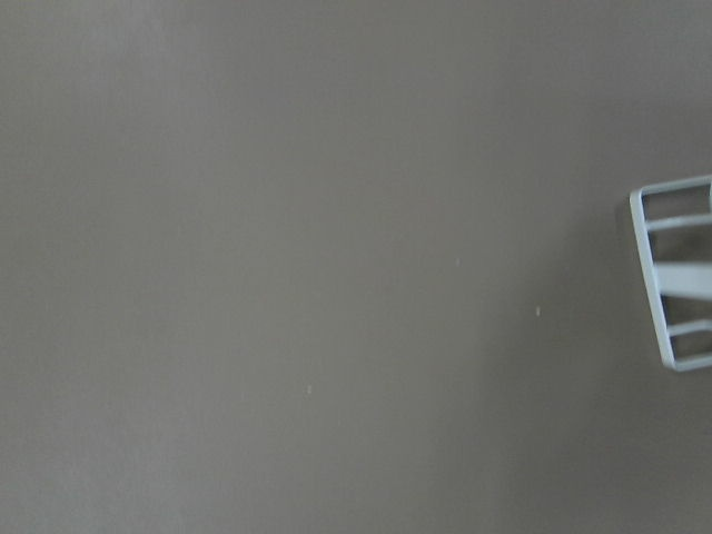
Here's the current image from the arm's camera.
range to the point at (356, 164) (millimeters) ... 373
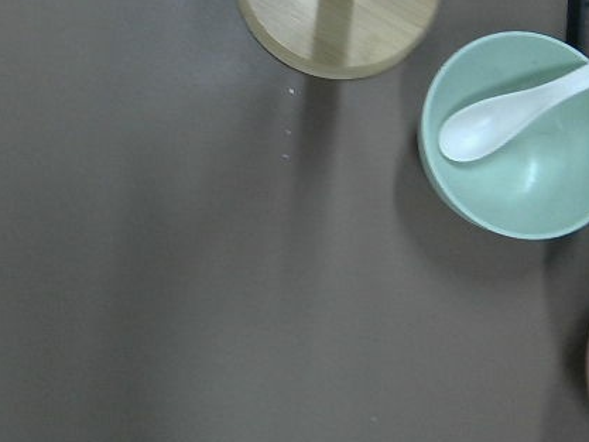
range to the point at (147, 211) (millimeters) ... 431
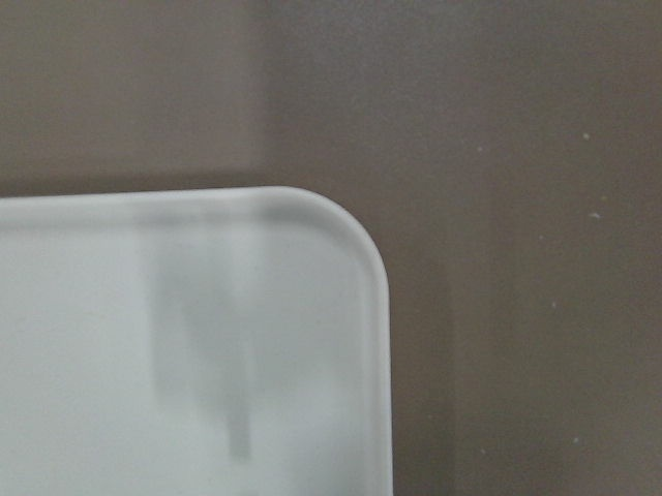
range to the point at (490, 321) (millimeters) ... 159
